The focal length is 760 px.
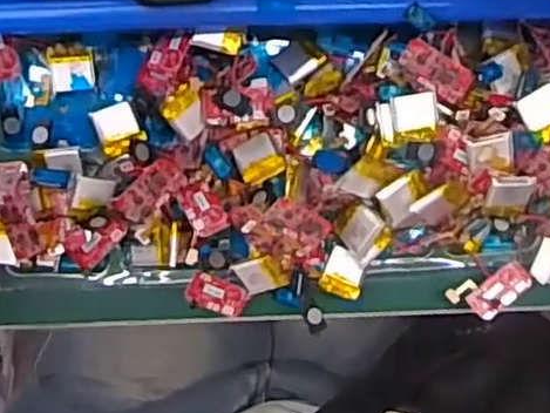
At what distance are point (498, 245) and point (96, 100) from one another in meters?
0.20

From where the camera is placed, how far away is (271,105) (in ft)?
1.05

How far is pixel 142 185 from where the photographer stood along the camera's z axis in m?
0.31

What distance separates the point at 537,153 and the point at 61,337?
0.34 meters

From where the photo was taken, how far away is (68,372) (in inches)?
20.04

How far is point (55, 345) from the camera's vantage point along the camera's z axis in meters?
0.51

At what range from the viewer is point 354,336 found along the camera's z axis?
1.729 feet

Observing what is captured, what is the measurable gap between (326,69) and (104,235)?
120 millimetres

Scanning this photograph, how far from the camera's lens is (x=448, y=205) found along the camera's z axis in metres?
0.32

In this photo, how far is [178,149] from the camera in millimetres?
325

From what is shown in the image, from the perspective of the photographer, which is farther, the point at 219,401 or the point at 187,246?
the point at 219,401

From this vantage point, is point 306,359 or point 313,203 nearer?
point 313,203

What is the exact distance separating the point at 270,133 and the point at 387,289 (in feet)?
0.31

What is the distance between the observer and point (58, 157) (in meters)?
0.32

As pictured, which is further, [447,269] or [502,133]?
[447,269]

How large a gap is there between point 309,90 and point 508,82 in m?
0.09

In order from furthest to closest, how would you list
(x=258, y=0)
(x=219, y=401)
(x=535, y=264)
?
(x=219, y=401)
(x=535, y=264)
(x=258, y=0)

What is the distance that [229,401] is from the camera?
485 mm

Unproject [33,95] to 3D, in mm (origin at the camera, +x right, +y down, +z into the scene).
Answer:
(-107, -49, 340)

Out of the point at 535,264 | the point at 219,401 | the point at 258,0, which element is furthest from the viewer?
the point at 219,401

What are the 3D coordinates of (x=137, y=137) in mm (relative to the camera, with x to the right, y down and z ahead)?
(-59, -29, 329)

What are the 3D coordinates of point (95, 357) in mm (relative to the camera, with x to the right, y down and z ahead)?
(-119, 100, 503)
